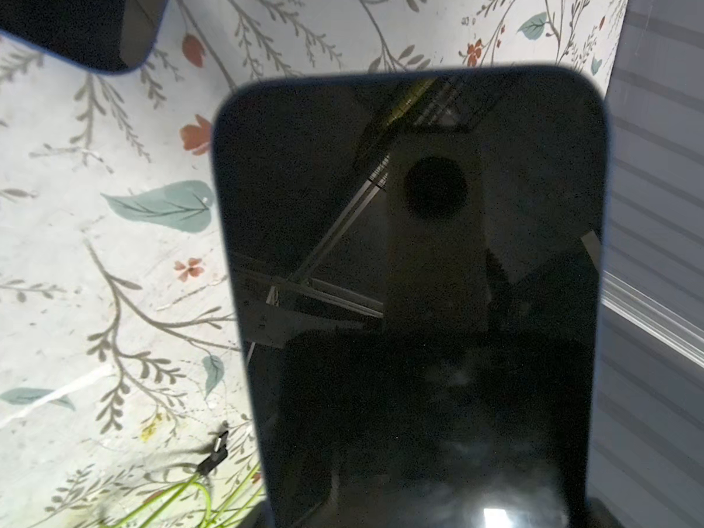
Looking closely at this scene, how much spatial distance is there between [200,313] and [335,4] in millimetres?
128

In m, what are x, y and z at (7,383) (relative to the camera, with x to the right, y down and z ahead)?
(-0.110, 0.038, 0.149)

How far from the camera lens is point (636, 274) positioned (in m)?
0.578

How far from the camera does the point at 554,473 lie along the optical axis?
2.77 inches

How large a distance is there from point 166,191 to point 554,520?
0.487 feet

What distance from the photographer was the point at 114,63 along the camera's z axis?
11.9cm

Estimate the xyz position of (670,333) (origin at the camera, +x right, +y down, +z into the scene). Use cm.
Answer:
(54.0, 10.8, 57.5)

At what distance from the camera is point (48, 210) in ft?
0.435

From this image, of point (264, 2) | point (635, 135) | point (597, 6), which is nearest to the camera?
point (264, 2)

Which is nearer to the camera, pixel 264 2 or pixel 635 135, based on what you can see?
pixel 264 2

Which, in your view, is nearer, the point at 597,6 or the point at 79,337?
the point at 79,337

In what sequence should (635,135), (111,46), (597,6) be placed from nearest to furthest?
(111,46)
(597,6)
(635,135)

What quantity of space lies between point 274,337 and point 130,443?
0.519 ft

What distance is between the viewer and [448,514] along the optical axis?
0.246 ft

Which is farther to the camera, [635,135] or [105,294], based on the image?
[635,135]

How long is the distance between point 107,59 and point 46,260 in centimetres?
6.0

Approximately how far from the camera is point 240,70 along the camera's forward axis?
0.479 ft

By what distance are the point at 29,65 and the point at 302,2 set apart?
7.9cm

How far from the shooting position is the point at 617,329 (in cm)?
61.9

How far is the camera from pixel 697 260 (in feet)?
1.528

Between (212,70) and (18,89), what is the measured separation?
0.048m

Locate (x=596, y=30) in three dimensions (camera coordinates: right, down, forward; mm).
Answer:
(196, -175, 298)

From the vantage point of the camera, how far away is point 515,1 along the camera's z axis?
216 millimetres
